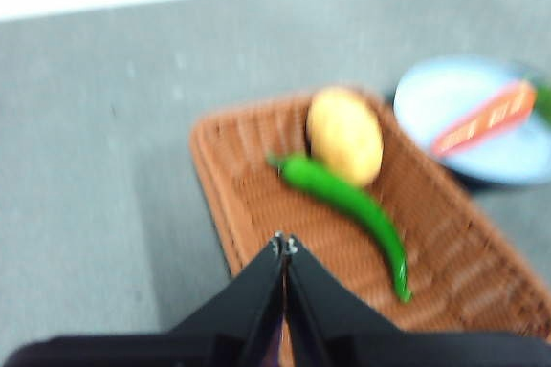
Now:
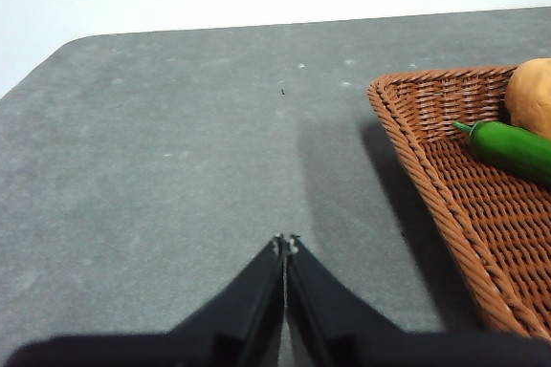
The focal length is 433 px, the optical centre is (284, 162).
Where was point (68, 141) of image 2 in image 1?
out of view
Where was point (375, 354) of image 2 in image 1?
on the gripper
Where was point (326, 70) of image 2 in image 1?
[157, 77]
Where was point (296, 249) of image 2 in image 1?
on the gripper
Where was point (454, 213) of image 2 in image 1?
hidden
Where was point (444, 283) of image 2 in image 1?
hidden
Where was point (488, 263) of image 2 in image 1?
hidden
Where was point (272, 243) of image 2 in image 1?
on the gripper
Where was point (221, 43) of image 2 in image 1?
[38, 41]
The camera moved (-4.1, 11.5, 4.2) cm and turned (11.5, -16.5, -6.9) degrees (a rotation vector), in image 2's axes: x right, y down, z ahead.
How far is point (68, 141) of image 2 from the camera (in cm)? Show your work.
Same point in image 1: out of view, so can't triangulate
Depth by eye: about 42.5 cm
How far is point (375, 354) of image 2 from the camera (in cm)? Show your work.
Same point in image 1: it moves with the camera, so can't triangulate
Depth by eye: about 5.4 cm
